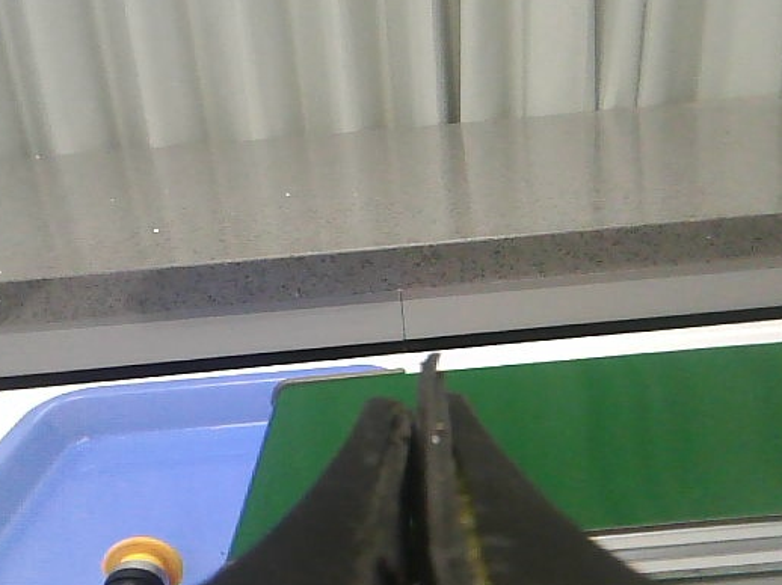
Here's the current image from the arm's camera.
Operator: Measured only along the gripper's pointing direction, how far away from the fingertips is the blue tray at (94,474) in cm? Tell me briefly.
Robot: About 32.3cm.
Operator: Please report the left/right offset of the blue tray at (94,474) from the gripper. I need it in cm. Tell me briefly.
Robot: For the blue tray at (94,474): 20.5cm to the left.
